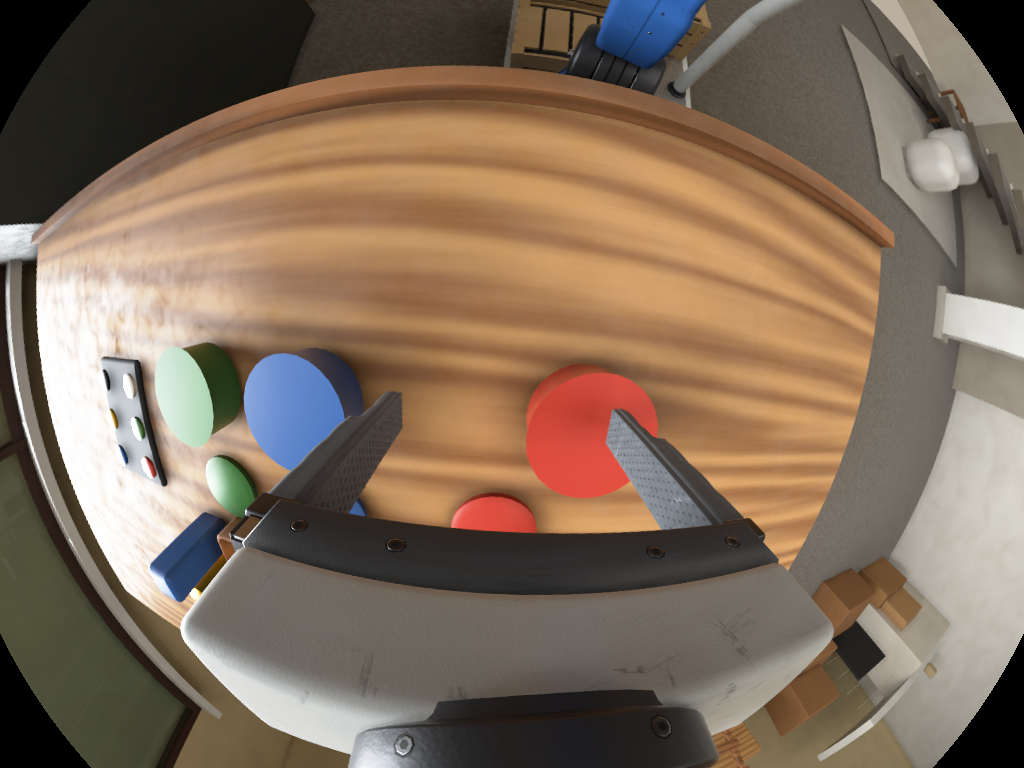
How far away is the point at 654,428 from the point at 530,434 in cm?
9.1

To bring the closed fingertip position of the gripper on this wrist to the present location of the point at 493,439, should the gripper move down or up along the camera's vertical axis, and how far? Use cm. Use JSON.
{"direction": "down", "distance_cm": 2.5}

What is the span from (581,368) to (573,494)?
0.10 meters

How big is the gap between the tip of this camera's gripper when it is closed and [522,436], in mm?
83

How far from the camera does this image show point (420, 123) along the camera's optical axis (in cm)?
21.3

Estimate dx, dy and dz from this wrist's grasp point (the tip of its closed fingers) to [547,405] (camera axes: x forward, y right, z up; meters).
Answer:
(0.019, 0.026, 0.007)

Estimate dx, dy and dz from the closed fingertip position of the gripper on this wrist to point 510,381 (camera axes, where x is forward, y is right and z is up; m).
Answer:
(0.066, 0.002, 0.023)

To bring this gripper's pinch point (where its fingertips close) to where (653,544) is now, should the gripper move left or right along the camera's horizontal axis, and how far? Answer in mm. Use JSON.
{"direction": "right", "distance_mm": 37}

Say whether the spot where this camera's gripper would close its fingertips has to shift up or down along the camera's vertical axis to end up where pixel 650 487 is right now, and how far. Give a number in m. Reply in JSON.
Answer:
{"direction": "down", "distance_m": 0.026}

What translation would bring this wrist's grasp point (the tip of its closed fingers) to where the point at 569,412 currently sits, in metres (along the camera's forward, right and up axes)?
(0.021, 0.042, 0.002)

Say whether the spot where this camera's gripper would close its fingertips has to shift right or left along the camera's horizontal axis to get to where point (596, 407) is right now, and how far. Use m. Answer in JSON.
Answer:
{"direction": "right", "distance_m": 0.060}

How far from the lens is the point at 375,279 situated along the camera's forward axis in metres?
0.25

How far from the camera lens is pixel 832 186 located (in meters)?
0.20

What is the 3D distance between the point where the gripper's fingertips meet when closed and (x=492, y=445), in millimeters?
87

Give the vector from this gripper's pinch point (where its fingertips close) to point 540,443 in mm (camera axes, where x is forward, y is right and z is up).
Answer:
(26, 23, -19)

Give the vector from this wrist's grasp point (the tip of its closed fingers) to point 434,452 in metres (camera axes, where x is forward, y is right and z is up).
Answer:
(0.080, -0.064, -0.038)

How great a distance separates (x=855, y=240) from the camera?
0.793ft

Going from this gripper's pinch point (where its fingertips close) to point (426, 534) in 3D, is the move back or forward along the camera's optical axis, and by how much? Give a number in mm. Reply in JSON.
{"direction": "back", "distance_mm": 137}

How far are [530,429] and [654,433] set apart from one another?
0.303ft

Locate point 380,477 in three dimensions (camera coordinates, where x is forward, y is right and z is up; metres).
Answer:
(0.292, -0.121, -0.086)
